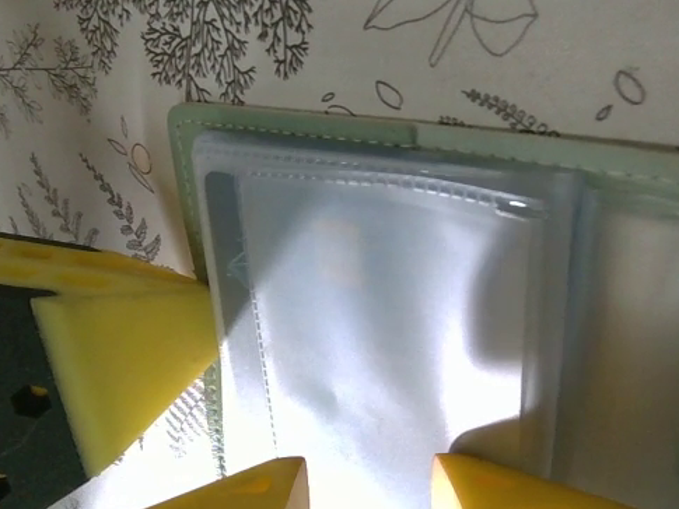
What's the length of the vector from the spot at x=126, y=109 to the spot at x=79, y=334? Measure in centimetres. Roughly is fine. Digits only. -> 6
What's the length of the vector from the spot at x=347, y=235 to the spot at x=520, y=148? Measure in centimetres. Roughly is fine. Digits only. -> 3
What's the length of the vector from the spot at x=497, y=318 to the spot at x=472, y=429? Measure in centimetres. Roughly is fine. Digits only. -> 2
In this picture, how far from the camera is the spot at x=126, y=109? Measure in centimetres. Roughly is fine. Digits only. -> 13
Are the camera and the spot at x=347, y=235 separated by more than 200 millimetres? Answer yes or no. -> No
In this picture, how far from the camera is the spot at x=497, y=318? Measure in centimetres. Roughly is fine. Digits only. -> 8
